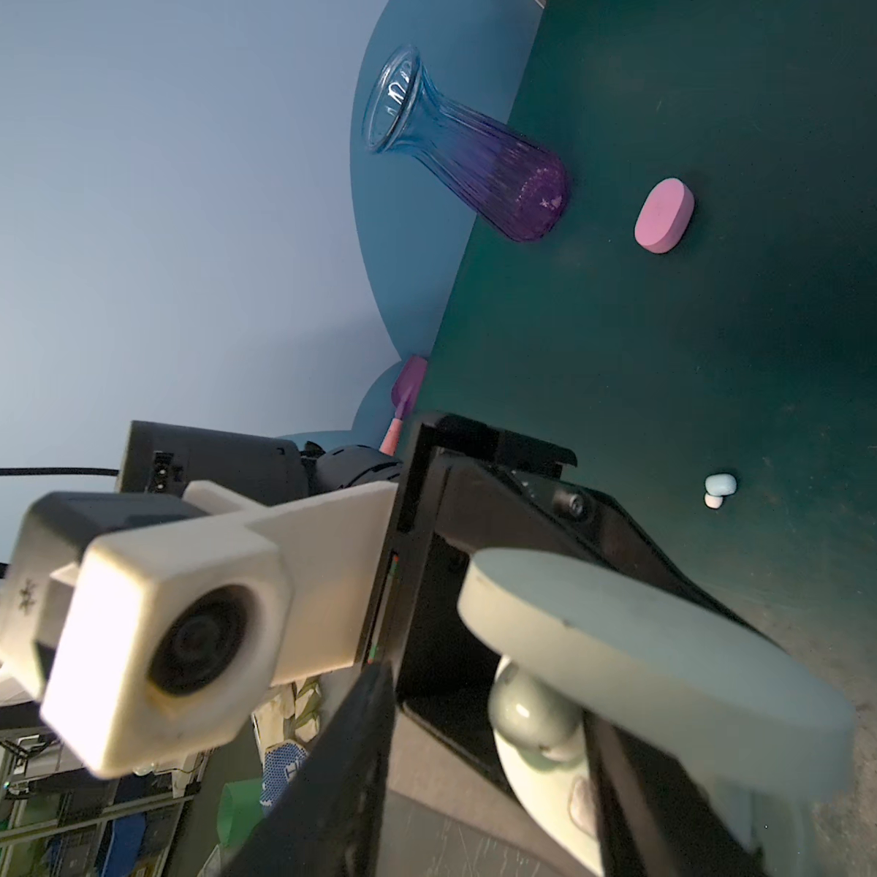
**Question:** The pale case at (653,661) on the left side of the tool? True or false?
**Answer:** false

**Question:** Need the left-right offset of the pale bud wrt the fingertips. Answer in a sentence.
**Answer:** It's 0.9 cm to the right.

**Question:** In the camera's picture, would you move the gripper up or down to point at the pale case? Tell me briefly.
**Answer:** Up from the camera's view.

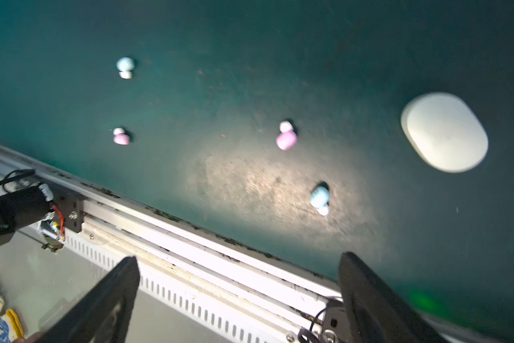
**Question:** The closed white case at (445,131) on the left side of the tool? True or false?
**Answer:** false

**Question:** In the camera's picture, would you move the gripper up or down to point at the closed white case? Tell me briefly.
**Answer:** Up from the camera's view.

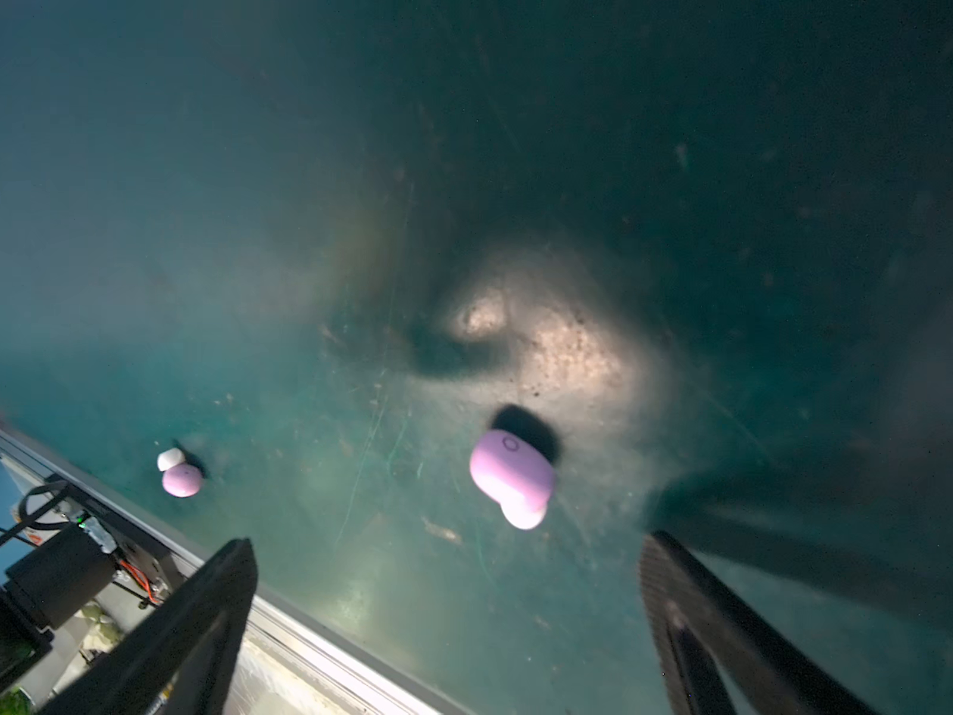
**Question:** The small earbud at (181,477) on the left side of the tool? True or false?
**Answer:** true

